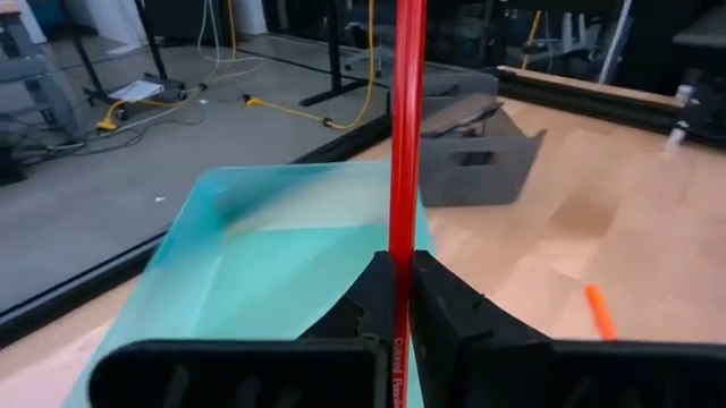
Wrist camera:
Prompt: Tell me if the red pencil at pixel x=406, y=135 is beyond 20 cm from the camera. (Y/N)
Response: N

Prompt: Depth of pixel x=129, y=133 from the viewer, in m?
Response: approximately 2.608 m

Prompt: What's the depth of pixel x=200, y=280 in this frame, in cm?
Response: approximately 31.3 cm

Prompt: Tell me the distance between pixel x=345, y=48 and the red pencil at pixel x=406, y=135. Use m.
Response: approximately 4.152 m

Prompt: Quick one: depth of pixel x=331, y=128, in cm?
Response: approximately 263.6 cm

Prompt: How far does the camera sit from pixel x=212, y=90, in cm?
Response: approximately 334.9 cm

